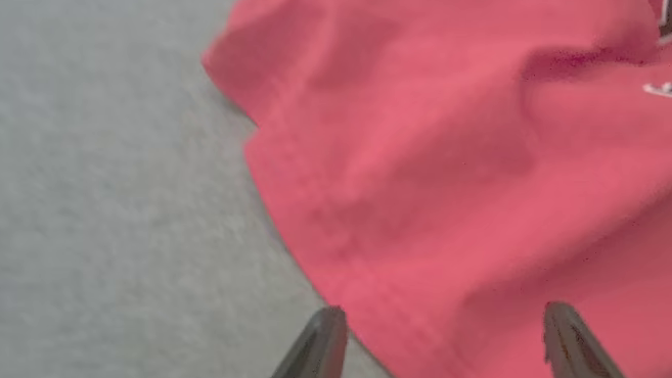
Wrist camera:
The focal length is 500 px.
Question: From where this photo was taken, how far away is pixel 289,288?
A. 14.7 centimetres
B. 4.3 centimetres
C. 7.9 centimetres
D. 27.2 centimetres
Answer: A

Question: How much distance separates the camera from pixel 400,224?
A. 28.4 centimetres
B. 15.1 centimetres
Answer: B

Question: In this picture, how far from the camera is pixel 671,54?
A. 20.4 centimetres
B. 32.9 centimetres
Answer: A

